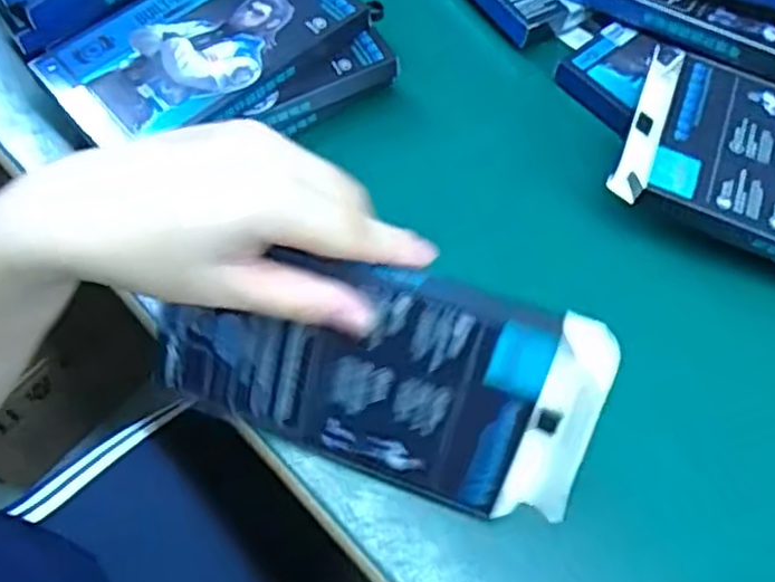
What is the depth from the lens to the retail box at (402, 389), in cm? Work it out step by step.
Edges: (163, 311), (594, 435)
True size across the view ≈ 18.9 cm
Apparent size = sqrt((594 - 163)^2 + (435 - 311)^2) = 448 px
Focal length ≈ 770 px
Depth = focal length * true size / apparent size = 770 * 18.9 / 448 = 32.5 cm
